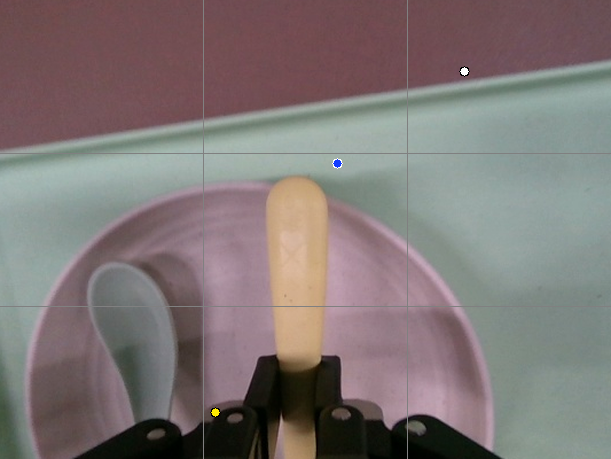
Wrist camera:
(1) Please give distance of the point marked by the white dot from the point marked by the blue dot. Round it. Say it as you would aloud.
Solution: Seven centimetres.
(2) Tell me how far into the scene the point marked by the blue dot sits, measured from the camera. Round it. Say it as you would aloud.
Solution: Nineteen centimetres.
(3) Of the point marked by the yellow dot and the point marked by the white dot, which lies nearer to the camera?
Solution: The point marked by the yellow dot.
